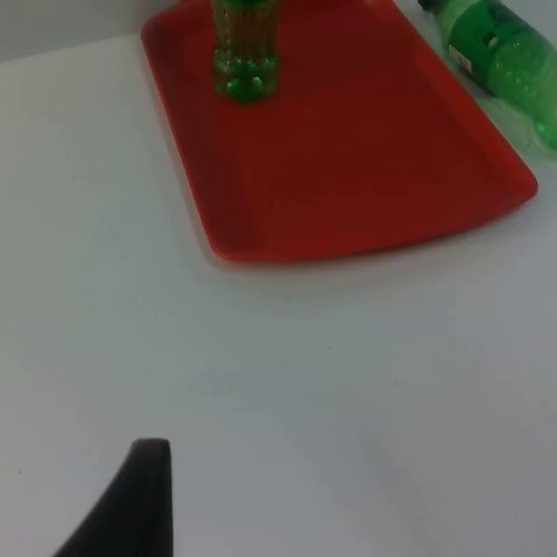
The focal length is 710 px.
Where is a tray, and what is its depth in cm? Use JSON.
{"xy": [369, 153], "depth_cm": 59.7}
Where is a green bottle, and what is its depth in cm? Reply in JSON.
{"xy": [496, 46], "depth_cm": 60.4}
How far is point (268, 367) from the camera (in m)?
0.47
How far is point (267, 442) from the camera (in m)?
0.43
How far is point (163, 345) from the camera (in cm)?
48.7
